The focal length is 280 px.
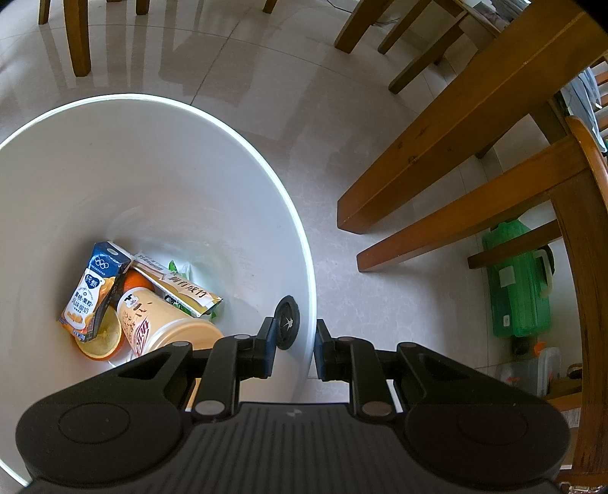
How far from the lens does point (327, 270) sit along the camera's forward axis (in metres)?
0.443

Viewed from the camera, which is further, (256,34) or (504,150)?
(504,150)

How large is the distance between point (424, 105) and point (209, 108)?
28.39 inches

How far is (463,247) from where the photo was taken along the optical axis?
625 mm

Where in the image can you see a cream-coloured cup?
[163,323]

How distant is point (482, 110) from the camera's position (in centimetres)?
23.4

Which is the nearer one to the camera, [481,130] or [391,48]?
[481,130]

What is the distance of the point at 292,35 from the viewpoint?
25.11 inches

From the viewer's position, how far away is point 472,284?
1.975 ft

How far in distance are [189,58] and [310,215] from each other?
0.456 meters

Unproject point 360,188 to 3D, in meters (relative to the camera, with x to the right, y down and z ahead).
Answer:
(0.085, -0.109, 0.432)

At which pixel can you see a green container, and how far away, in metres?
[517, 281], 0.570 metres

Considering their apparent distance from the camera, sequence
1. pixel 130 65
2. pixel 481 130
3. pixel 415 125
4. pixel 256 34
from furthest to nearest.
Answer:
pixel 256 34
pixel 130 65
pixel 415 125
pixel 481 130

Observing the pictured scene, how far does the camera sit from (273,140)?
47.8 cm

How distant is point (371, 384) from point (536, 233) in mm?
632

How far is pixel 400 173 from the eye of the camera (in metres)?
0.347

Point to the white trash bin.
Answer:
[190, 160]

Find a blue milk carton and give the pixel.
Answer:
(95, 285)

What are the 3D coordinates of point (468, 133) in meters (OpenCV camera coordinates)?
(0.189, -0.145, 0.265)

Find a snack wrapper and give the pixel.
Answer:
(186,291)

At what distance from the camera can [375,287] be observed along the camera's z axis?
18.60 inches

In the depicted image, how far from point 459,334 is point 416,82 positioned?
894mm
